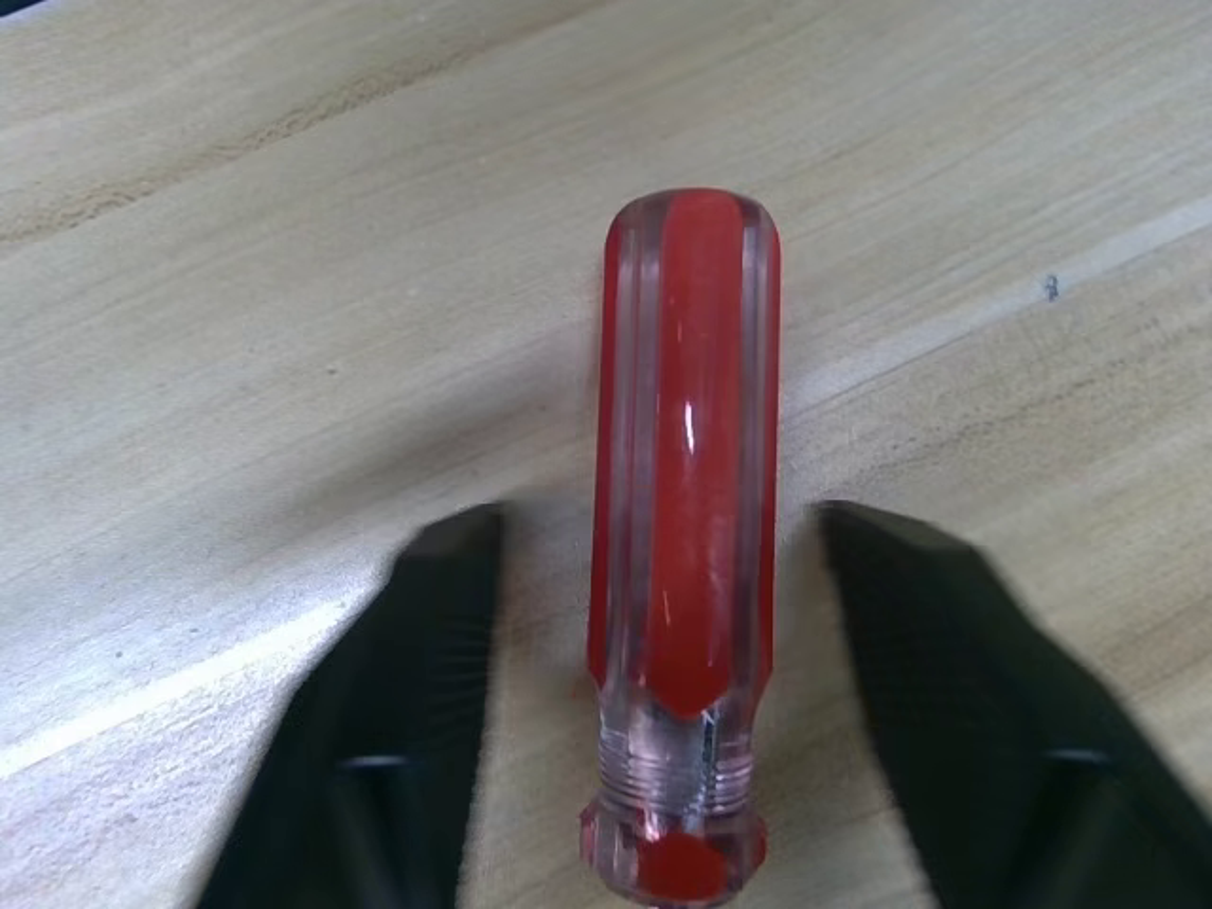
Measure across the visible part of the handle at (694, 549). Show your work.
Physical size ≈ 2.2 cm
Edges: (593, 546), (772, 552)
Apparent size = sqrt((772 - 593)^2 + (552 - 546)^2) = 179 px
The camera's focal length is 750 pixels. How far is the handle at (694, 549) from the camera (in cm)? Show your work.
Distance from the camera = focal length * physical size / apparent size = 750 * 2.2 / 179 = 9.2 cm
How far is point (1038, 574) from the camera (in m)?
0.108
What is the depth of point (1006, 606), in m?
0.078
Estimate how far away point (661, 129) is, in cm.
11.2
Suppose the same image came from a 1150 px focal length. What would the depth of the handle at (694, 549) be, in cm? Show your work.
Distance from the camera = focal length * physical size / apparent size = 1150 * 2.2 / 179 = 14.1 cm
